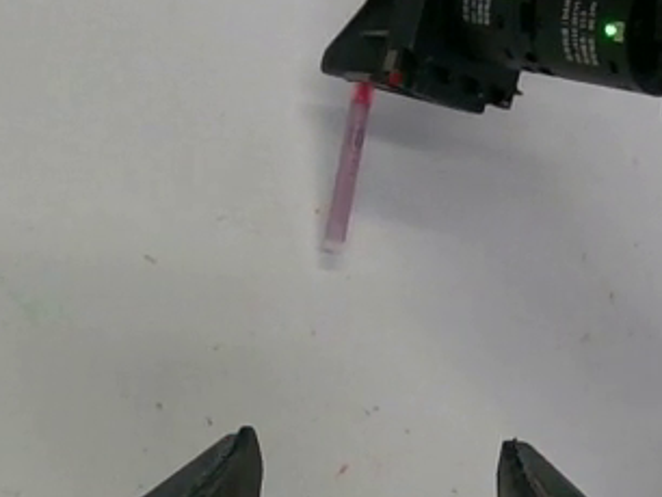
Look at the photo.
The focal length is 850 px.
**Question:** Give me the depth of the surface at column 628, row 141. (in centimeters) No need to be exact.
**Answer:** 68 cm

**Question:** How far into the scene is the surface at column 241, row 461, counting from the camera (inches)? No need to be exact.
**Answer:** 5 in

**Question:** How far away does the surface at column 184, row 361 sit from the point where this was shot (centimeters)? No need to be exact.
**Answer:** 43 cm

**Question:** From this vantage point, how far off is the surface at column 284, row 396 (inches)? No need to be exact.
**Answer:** 18 in

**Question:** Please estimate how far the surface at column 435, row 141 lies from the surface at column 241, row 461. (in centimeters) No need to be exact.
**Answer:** 46 cm

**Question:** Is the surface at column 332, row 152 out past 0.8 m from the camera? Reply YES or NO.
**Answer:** NO

